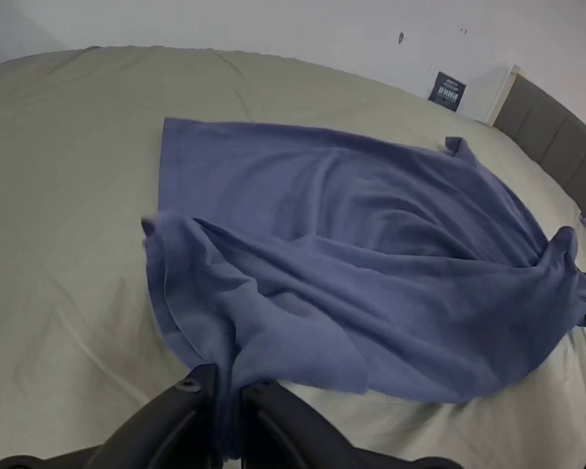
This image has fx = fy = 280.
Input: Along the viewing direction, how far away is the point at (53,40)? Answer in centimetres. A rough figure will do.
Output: Approximately 57 centimetres
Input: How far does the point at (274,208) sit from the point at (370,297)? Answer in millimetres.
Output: Approximately 103 millimetres
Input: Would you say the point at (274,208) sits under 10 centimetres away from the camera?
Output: Nope
